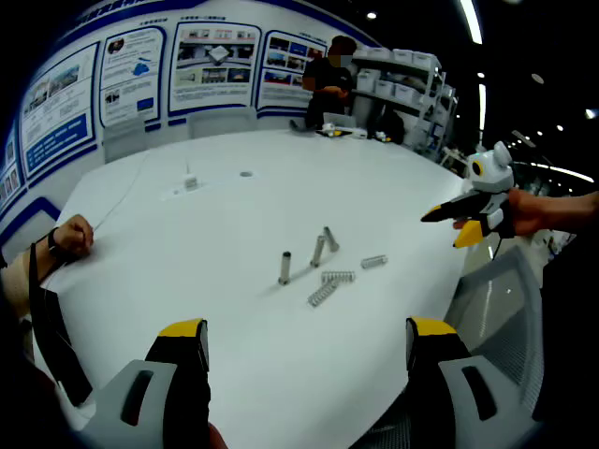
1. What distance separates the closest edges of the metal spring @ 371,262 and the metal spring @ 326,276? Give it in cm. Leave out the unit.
2.8
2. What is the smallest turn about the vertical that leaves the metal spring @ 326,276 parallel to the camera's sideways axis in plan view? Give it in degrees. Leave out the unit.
4
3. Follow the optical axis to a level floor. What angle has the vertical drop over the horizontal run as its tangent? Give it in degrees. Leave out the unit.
37
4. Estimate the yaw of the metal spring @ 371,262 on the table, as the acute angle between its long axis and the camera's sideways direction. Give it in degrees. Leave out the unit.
20
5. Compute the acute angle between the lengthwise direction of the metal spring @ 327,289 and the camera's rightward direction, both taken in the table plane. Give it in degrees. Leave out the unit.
45
